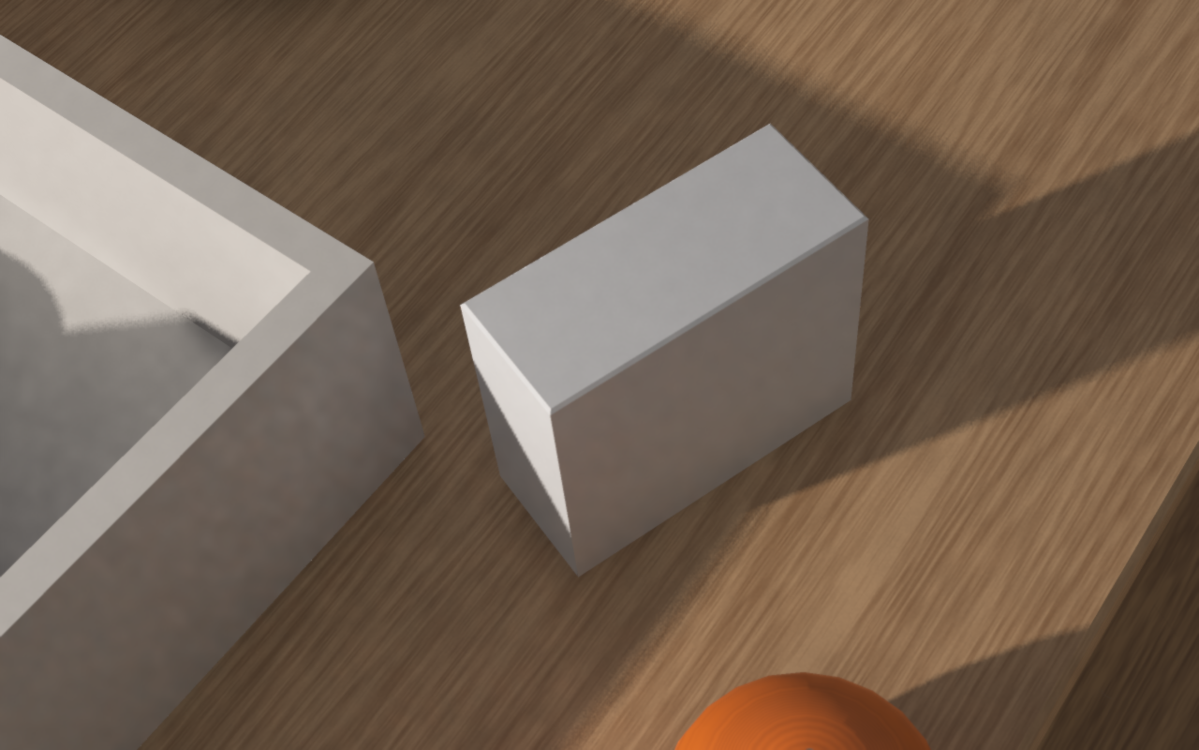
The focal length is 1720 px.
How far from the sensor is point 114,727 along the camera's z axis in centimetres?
39.0

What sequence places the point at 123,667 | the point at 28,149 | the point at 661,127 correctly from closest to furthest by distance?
1. the point at 123,667
2. the point at 28,149
3. the point at 661,127

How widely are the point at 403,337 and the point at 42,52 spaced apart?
165 millimetres

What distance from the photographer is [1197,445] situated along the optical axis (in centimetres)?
43.0

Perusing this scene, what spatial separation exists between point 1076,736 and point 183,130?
935mm

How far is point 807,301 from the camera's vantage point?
1.281 feet

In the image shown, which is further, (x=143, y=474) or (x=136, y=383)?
(x=136, y=383)

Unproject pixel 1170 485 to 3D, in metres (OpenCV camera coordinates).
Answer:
(0.141, 0.027, 0.424)

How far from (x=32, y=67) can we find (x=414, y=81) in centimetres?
12.5

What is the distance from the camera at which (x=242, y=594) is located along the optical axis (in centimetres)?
40.8

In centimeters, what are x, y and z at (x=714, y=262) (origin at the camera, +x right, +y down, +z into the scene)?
(2.5, -2.4, 37.6)

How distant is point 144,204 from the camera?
42.2 centimetres

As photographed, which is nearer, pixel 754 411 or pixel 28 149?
pixel 754 411

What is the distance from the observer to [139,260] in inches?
18.02

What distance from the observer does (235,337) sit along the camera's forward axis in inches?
17.84

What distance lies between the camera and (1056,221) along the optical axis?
1.543 ft

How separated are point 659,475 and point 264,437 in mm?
93

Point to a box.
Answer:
[671,345]
